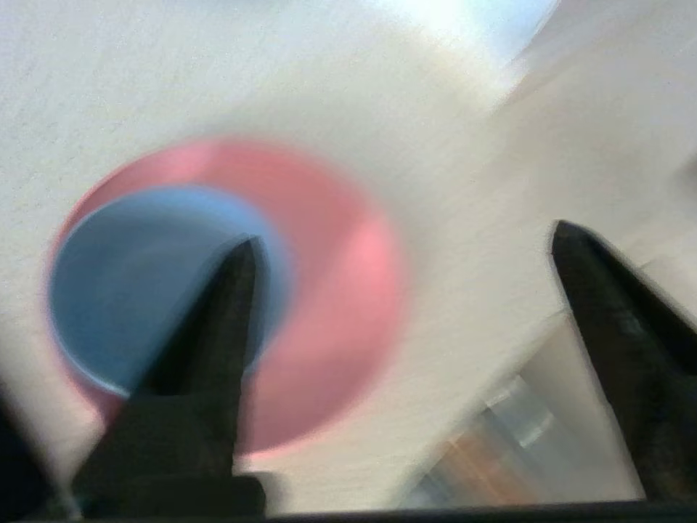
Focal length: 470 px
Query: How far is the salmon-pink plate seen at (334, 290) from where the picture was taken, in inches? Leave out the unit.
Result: 11.9
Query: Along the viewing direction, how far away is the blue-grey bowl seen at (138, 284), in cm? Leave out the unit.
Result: 28.2
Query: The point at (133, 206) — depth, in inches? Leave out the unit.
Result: 11.6
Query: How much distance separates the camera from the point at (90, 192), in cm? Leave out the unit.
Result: 30.1
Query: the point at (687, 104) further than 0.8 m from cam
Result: no
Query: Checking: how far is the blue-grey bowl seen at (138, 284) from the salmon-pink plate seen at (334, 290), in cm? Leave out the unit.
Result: 11.6
